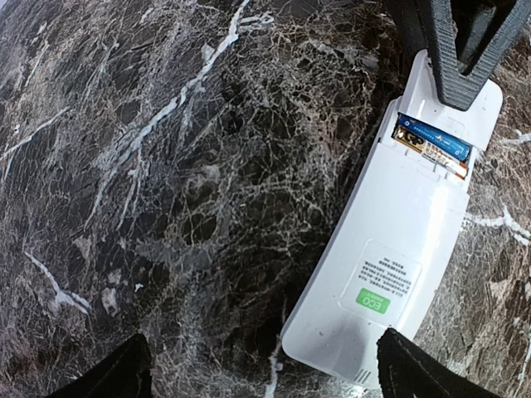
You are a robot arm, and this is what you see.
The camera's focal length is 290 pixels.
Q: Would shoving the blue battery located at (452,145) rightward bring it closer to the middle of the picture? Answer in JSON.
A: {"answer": "no"}
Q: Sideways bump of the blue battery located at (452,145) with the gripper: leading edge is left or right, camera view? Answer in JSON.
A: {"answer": "right"}
